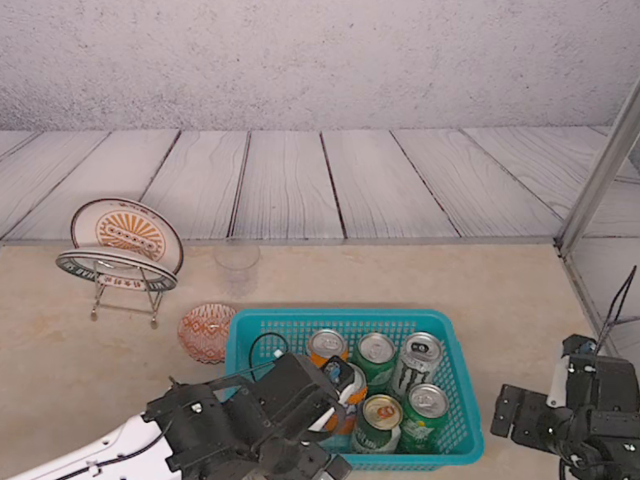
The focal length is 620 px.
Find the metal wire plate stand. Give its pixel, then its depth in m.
(141, 289), 1.087 m
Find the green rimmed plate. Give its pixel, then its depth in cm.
(105, 266), 102.6 cm
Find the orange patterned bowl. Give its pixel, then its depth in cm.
(202, 329), 107.3 cm
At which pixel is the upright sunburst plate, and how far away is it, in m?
(117, 224), 1.055 m
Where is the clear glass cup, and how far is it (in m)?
(239, 259), 1.091 m
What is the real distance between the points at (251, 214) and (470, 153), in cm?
41.4
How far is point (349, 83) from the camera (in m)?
1.009
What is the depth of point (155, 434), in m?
0.493
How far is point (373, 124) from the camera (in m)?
1.066
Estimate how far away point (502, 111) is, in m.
1.048
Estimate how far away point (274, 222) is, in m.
1.240
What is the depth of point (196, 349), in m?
1.054
